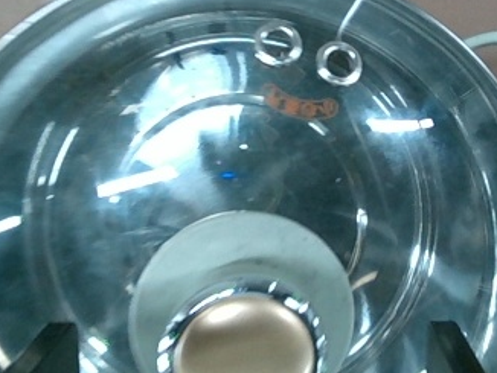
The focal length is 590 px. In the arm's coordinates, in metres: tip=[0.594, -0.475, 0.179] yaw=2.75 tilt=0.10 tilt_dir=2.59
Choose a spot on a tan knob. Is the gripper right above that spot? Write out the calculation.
Tan knob: pixel (246, 357)
Where the gripper would land: (254, 334)
Offset right in the picture ~ -0.003 m
Offset up in the picture ~ -0.003 m
Picture right, in the arm's axes = (cos(yaw), sin(yaw)) = (cos(2.75), sin(2.75)) = (-0.924, 0.382)
Picture up, in the arm's axes = (-sin(yaw), cos(yaw)) = (-0.382, -0.924)
Move = offset right * picture right + offset up * picture up = -0.003 * (-0.924, 0.382) + (-0.003) * (-0.382, -0.924) = (0.004, 0.002) m
Goal = tip + move = (0.594, -0.475) + (0.004, 0.002) = (0.598, -0.473) m
Distance to move = sqrt(0.004**2 + 0.002**2) = 0.004 m
Lined up (within 0.02 m)? 0.004 < 0.02, so yes
